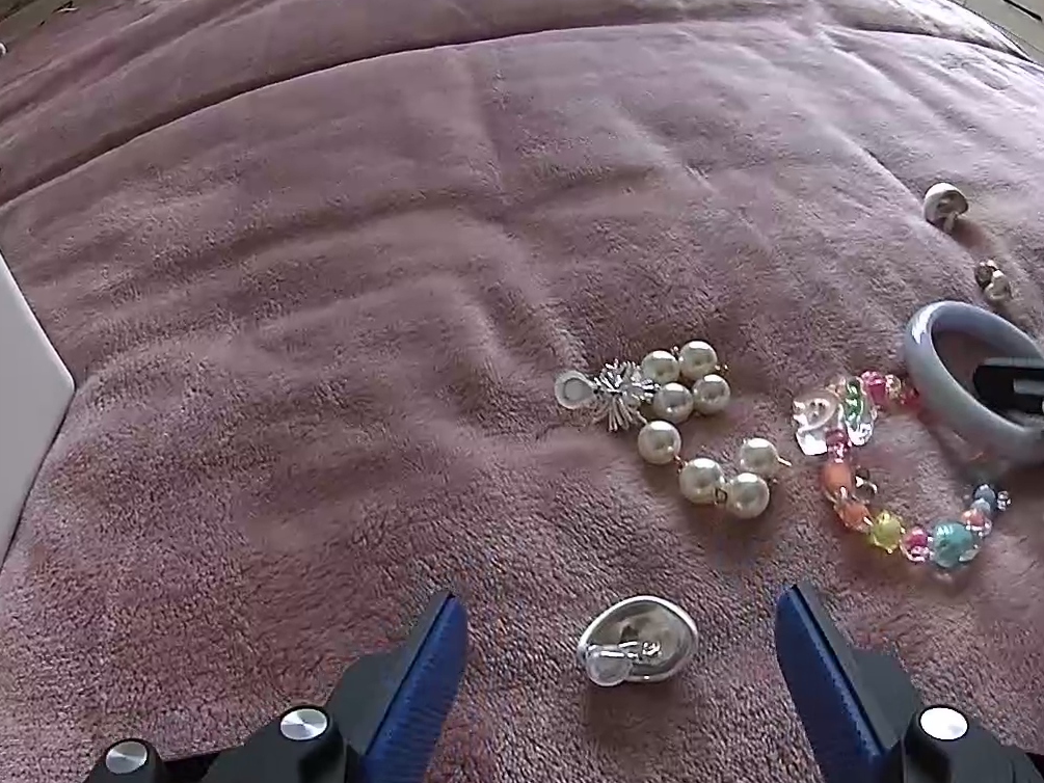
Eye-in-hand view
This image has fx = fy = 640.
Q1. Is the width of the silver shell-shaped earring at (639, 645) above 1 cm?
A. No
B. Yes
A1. B

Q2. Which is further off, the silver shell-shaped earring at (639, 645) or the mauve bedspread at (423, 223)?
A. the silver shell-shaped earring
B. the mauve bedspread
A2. B

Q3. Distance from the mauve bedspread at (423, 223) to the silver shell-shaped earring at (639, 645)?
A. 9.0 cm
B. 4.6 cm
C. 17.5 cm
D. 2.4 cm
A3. C

